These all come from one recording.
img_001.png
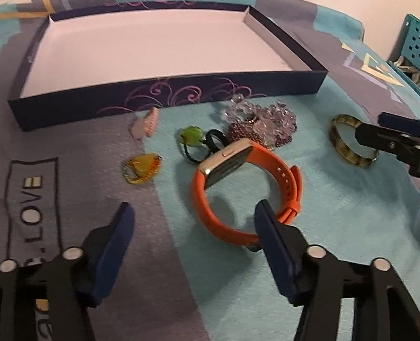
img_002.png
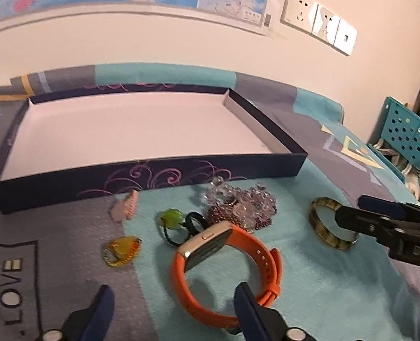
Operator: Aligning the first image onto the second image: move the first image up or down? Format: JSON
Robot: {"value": "down"}
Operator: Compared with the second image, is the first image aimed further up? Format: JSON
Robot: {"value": "no"}
